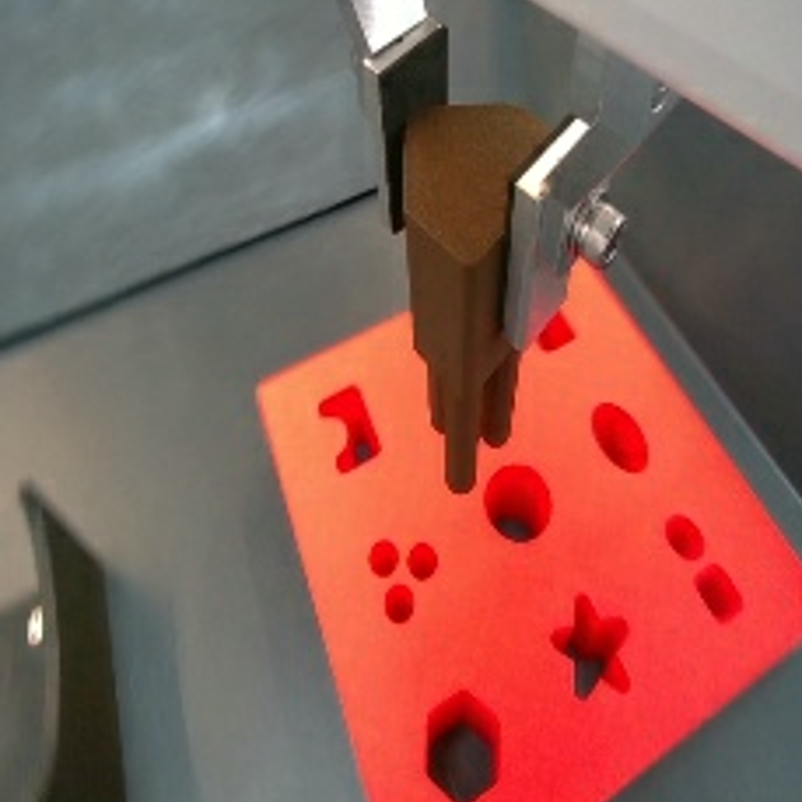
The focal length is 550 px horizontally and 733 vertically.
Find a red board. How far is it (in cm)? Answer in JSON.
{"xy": [534, 639], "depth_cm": 26.1}
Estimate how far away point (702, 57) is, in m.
0.07
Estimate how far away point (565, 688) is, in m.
0.25
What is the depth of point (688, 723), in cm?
24.3
